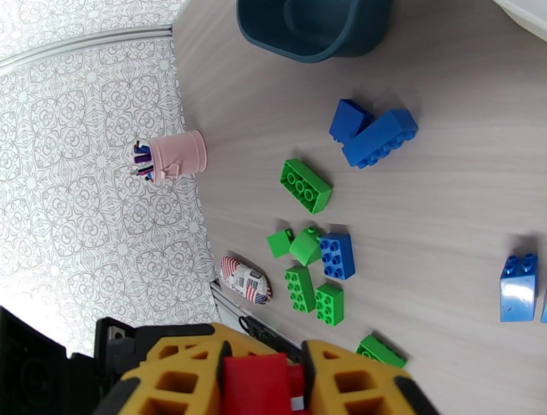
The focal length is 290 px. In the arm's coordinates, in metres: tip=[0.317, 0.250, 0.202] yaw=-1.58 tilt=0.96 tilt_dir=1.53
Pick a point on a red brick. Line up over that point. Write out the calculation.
Red brick: at (256, 392)
Where the gripper would land: (467, 212)
Gap right in the image ≈ 0.013 m (measured parallel to the ground, though from here the point appears left of the landing spot)
Gap up in the image ≈ 0.008 m (measured parallel to the ground, though from here the point appears below the landing spot)
Image right, in the arm's axes = (cos(yaw), sin(yaw)) = (cos(-1.58), sin(-1.58)) = (-0.009, -1.000)
Image up, in the arm's axes = (-sin(yaw), cos(yaw)) = (1.000, -0.009)
Move = gap right × image right + gap up × image up = 0.013 × (-0.009, -1.000) + 0.008 × (1.000, -0.009) = (0.008, -0.013) m
Target = tip + move = (0.317, 0.250) + (0.008, -0.013) = (0.325, 0.237) m
Length of the move = √(0.008² + (-0.013)²) = 0.015 m
Lined up to begin with (within 0.02 m)? 0.015 < 0.02, so yes
